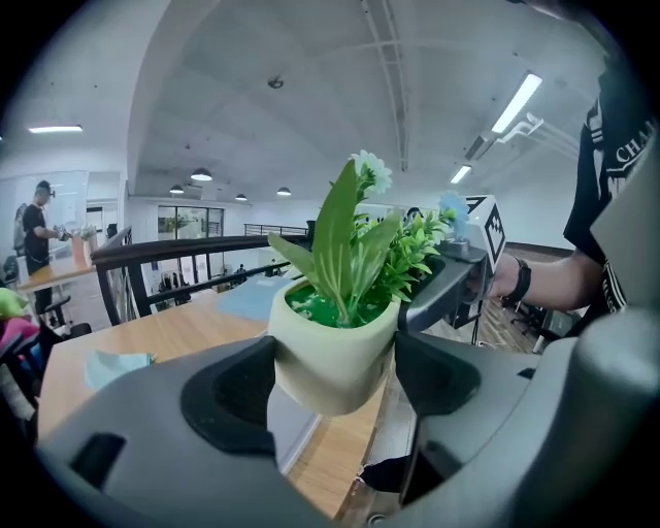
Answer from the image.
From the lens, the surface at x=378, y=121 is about 2.70 m away.
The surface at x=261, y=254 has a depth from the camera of 7.53 m.
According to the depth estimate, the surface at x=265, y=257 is 7.57 m from the camera.
